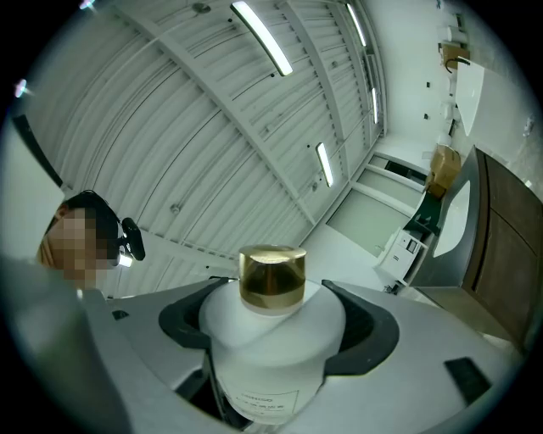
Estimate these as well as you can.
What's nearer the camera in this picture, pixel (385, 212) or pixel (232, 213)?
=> Pixel (232, 213)
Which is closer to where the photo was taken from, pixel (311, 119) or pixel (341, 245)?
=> Pixel (311, 119)
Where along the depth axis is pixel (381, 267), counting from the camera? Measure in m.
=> 2.20m
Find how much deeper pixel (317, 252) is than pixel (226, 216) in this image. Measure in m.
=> 1.47m
